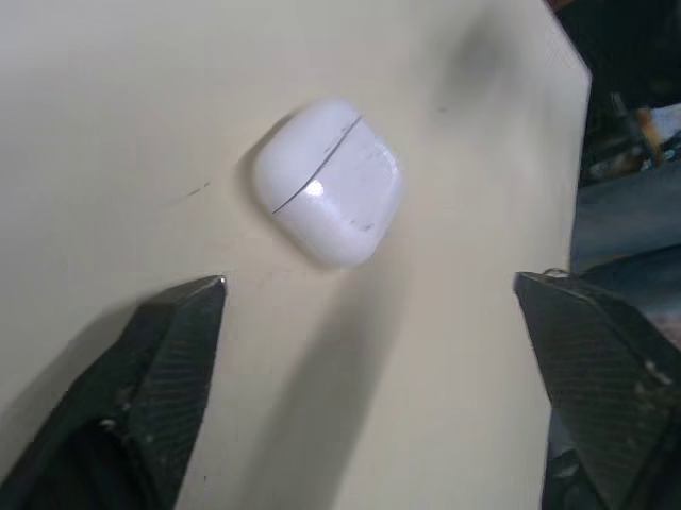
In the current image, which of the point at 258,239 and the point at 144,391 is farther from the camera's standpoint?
the point at 258,239

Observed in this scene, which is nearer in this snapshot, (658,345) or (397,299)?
(658,345)

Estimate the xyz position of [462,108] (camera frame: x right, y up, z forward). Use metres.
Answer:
(0.067, 0.084, 0.237)

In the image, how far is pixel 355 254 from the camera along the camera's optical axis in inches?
4.63

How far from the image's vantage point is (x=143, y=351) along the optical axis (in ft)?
0.211

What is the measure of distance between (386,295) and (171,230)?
0.248 ft

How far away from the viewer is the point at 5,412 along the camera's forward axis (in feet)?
0.245

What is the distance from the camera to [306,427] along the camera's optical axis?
11.0cm

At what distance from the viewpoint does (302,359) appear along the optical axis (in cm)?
11.6

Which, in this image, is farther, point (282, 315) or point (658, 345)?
point (282, 315)

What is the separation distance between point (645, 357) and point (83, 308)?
0.101m

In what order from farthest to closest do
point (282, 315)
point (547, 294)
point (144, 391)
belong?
point (282, 315)
point (547, 294)
point (144, 391)

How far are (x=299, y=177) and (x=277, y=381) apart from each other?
0.173 ft

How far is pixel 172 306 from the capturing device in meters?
0.073

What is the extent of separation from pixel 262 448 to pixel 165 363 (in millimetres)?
45

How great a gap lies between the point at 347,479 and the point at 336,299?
5.1cm

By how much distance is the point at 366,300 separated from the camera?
0.140 metres

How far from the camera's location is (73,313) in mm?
85

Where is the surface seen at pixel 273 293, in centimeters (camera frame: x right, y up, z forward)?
(-1.9, -1.0, 11.6)

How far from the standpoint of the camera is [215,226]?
11.1 centimetres

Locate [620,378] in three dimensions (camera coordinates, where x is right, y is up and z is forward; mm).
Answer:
(43, -19, 64)

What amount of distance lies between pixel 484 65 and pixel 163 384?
0.287m

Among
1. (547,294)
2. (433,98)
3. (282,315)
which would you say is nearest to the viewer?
(547,294)
